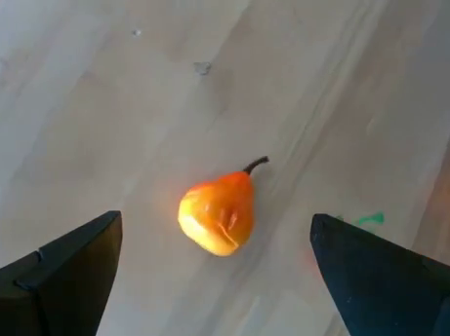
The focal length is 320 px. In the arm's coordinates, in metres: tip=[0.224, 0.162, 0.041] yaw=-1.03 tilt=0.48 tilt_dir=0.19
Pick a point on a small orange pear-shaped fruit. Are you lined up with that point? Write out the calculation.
Small orange pear-shaped fruit: at (219, 214)
Going straight down, the gripper lands at: (211, 231)
Error right in the image ~ 0.002 m
Error up in the image ~ 0.006 m
Image right, in the arm's axes = (cos(yaw), sin(yaw)) = (cos(-1.03), sin(-1.03)) = (0.515, -0.857)
Image up, in the arm's axes = (-sin(yaw), cos(yaw)) = (0.857, 0.515)
Move = error right * image right + error up * image up = 0.002 * (0.515, -0.857) + 0.006 * (0.857, 0.515) = (0.006, 0.001) m
New position = tip + move = (0.224, 0.162) + (0.006, 0.001) = (0.230, 0.163) m
Length of the move = sqrt(0.006**2 + 0.001**2) = 0.006 m
Lined up (within 0.02 m)? 0.006 < 0.02, so yes
